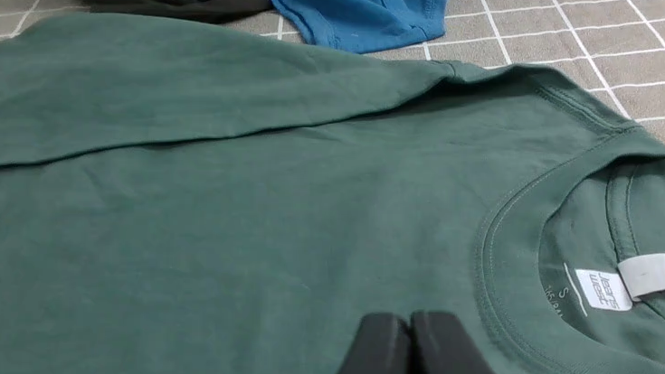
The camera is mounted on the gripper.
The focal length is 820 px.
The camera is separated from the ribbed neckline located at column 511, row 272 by 35.6 cm.
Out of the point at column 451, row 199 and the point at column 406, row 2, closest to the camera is the point at column 451, row 199.
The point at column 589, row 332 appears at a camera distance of 32.5 cm.
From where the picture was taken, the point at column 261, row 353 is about 33.9 cm away.
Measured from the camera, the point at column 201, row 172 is 44.4 cm away.
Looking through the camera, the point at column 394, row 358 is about 9.9 cm away.
